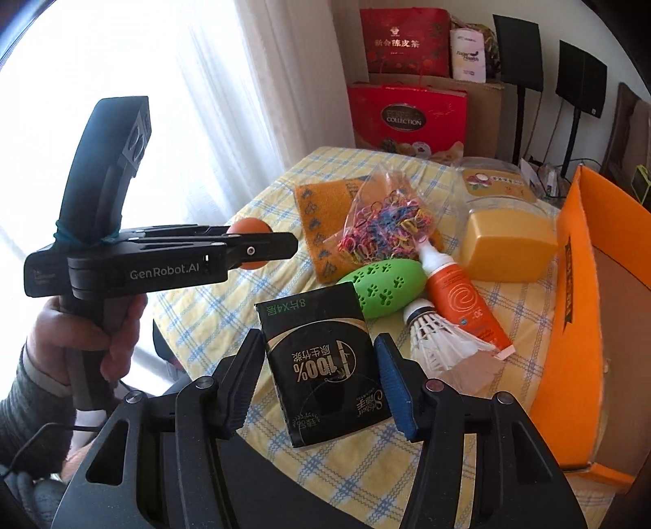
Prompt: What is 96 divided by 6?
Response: 16

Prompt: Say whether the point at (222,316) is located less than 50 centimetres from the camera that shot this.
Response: yep

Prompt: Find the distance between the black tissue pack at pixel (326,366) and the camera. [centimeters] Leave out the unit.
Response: 10.6

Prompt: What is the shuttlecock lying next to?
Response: The shuttlecock is lying next to a red-orange bottle with a white cap.

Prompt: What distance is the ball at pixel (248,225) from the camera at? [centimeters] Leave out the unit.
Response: 16.9

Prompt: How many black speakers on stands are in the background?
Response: Two speakers

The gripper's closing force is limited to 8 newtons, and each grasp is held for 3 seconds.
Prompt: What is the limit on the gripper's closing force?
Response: The closing force is limited to 8 newtons.

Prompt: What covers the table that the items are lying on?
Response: The table is covered with a yellow and blue checked cloth.

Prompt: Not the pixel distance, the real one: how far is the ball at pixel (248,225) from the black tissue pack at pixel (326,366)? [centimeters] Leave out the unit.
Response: 11.1

